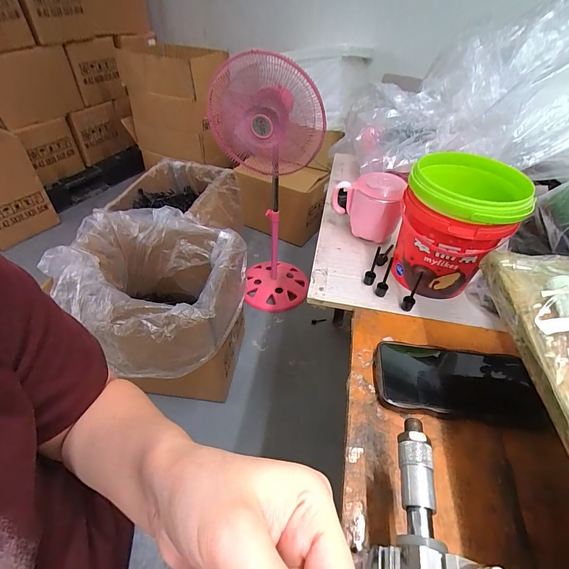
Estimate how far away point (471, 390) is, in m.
0.345
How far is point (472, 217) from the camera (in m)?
0.376
